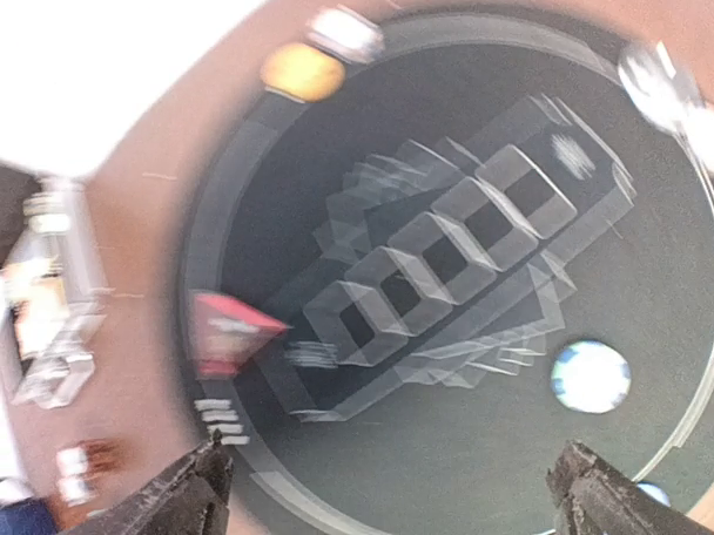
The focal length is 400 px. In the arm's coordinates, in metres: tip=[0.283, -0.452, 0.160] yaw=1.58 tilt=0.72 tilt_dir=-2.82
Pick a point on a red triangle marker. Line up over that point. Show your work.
Red triangle marker: at (229, 330)
Going straight down, the gripper lands at: (452, 409)
Gap right in the image: about -0.175 m
Gap up in the image: about 0.053 m
Image right, in the arm's axes = (cos(yaw), sin(yaw)) = (cos(1.58), sin(1.58)) = (-0.009, 1.000)
Image up, in the arm's axes = (-sin(yaw), cos(yaw)) = (-1.000, -0.009)
Move = gap right * image right + gap up * image up = -0.175 * (-0.009, 1.000) + 0.053 * (-1.000, -0.009) = (-0.051, -0.175) m
Target = tip + move = (0.283, -0.452) + (-0.051, -0.175) = (0.232, -0.627) m
Length of the move = sqrt((-0.051)^2 + (-0.175)^2) = 0.182 m
Lined up already (within 0.02 m)? 0.182 >= 0.02, so no
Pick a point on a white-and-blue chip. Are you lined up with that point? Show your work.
White-and-blue chip: at (590, 377)
Going straight down, the gripper lands at: (452, 409)
Gap right in the image: about 0.088 m
Gap up in the image: about 0.017 m
Image right, in the arm's axes = (cos(yaw), sin(yaw)) = (cos(1.58), sin(1.58)) = (-0.009, 1.000)
Image up, in the arm's axes = (-sin(yaw), cos(yaw)) = (-1.000, -0.009)
Move = gap right * image right + gap up * image up = 0.088 * (-0.009, 1.000) + 0.017 * (-1.000, -0.009) = (-0.018, 0.088) m
Target = tip + move = (0.283, -0.452) + (-0.018, 0.088) = (0.265, -0.364) m
Length of the move = sqrt((-0.018)^2 + 0.088^2) = 0.090 m
Lined up (within 0.02 m)? 0.090 >= 0.02, so no
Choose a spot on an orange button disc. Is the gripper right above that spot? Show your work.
Orange button disc: at (303, 70)
Going straight down, the gripper lands at: (452, 409)
Gap right in the image: about -0.124 m
Gap up in the image: about 0.289 m
Image right, in the arm's axes = (cos(yaw), sin(yaw)) = (cos(1.58), sin(1.58)) = (-0.009, 1.000)
Image up, in the arm's axes = (-sin(yaw), cos(yaw)) = (-1.000, -0.009)
Move = gap right * image right + gap up * image up = -0.124 * (-0.009, 1.000) + 0.289 * (-1.000, -0.009) = (-0.288, -0.127) m
Target = tip + move = (0.283, -0.452) + (-0.288, -0.127) = (-0.005, -0.579) m
Length of the move = sqrt((-0.288)^2 + (-0.127)^2) = 0.315 m
Lined up (within 0.02 m)? 0.315 >= 0.02, so no
